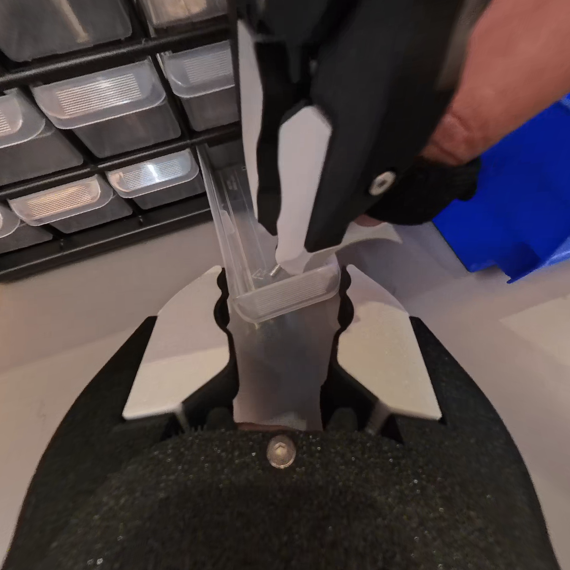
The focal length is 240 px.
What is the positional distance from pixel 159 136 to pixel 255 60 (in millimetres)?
96

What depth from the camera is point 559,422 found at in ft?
0.446

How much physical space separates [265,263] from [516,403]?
17.4 centimetres

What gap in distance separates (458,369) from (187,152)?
0.594ft

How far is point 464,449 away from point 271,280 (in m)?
0.126

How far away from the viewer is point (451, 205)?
167 mm

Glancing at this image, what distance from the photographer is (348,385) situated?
0.223ft

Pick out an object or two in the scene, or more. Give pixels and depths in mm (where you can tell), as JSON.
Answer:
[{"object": "blue bin", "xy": [508, 210], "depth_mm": 128}, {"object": "white table", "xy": [77, 308], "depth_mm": 181}, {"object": "clear plastic drawer", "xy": [286, 297]}, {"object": "screw", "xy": [273, 271], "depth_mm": 164}]

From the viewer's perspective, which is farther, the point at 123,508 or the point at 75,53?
the point at 75,53

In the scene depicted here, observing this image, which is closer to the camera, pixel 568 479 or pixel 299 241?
pixel 299 241

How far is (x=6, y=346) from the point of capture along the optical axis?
0.172 metres

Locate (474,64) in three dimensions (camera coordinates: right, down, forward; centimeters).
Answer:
(3.7, -4.3, 4.7)

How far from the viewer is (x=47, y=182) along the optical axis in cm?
14.4

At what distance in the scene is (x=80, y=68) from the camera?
10.8cm

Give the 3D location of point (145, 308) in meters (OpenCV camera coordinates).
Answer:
(-0.104, 0.018, 0.178)

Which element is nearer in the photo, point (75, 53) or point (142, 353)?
point (142, 353)

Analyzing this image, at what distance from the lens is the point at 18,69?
10.3 centimetres

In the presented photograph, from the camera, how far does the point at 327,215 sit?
0.208 ft
